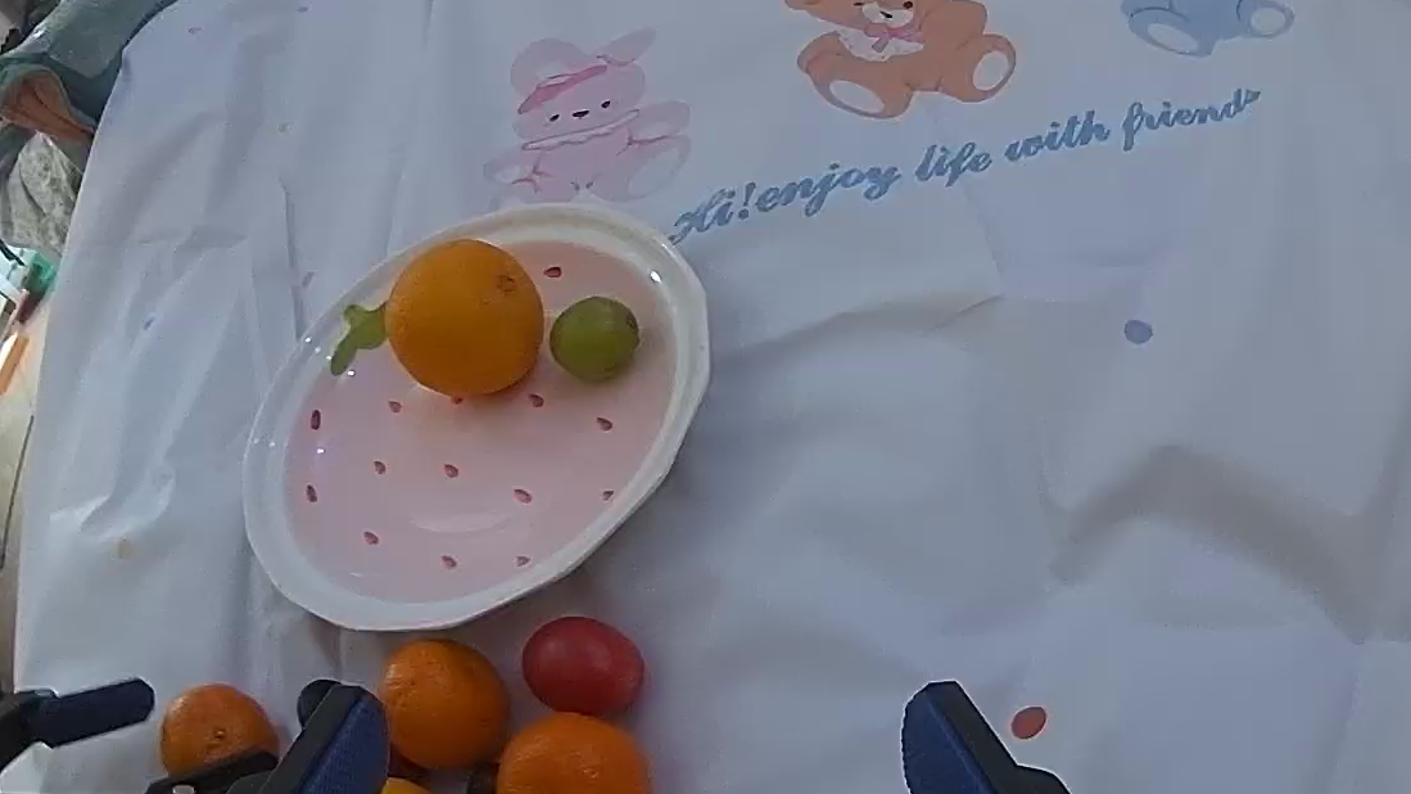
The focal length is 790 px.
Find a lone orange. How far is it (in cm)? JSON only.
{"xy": [216, 727], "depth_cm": 23.9}
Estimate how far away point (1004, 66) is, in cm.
29.3
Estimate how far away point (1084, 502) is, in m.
0.21
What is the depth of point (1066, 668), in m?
0.19
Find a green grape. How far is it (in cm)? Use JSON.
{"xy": [595, 335], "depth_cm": 28.7}
